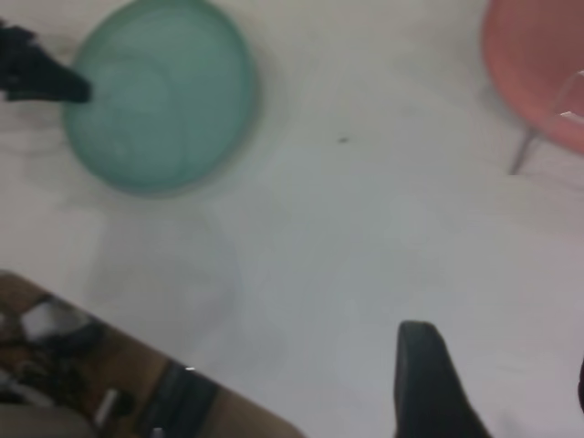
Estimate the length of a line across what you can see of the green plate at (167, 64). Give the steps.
Actual span ≈ 16.9 cm
Opposite edges: (92, 96), (254, 96)
Apparent span = 254 - 92 = 162 px
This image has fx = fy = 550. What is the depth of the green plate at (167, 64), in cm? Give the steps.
Depth = focal length × actual span / apparent span = 550 × 16.9 / 162 = 57.4 cm
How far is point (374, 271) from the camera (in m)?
0.464
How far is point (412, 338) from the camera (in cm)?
11.4
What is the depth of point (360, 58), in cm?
54.0
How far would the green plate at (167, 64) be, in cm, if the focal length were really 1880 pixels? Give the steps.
Depth = focal length × actual span / apparent span = 1880 × 16.9 / 162 = 196.1 cm
